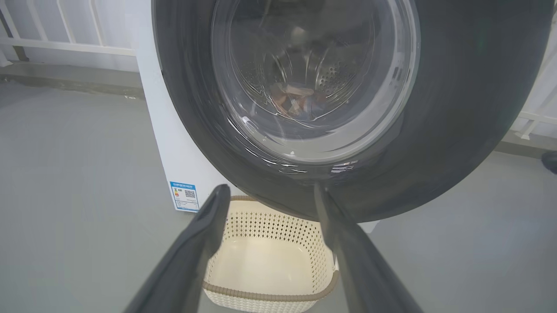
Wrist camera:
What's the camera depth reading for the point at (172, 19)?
29.4cm
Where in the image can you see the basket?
(270, 260)
